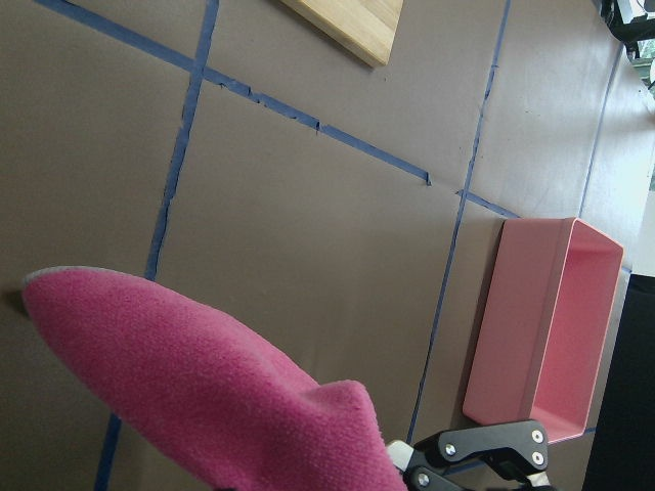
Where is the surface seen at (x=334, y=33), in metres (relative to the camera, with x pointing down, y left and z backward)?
(-0.198, -0.006, -0.438)

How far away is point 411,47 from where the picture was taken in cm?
52.4

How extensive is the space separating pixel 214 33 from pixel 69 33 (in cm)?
10.6

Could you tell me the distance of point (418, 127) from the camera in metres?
0.550

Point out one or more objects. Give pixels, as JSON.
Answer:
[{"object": "cloth", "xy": [206, 394]}]

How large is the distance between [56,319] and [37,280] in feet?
0.120

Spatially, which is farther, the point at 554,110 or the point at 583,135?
the point at 583,135

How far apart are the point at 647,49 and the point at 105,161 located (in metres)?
1.314

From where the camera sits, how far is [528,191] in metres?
0.757

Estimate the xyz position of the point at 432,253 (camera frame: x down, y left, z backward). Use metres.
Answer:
(0.006, -0.133, -0.605)

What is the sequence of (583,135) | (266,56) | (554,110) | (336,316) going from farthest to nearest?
(583,135), (554,110), (336,316), (266,56)

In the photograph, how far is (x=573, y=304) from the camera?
0.837 metres

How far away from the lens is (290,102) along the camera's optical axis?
1.398ft

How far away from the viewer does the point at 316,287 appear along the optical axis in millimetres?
481

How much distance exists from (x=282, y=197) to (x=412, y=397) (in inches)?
13.40

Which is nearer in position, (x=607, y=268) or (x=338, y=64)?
(x=338, y=64)

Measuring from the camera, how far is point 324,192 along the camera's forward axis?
0.470 m

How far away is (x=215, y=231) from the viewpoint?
1.296 ft
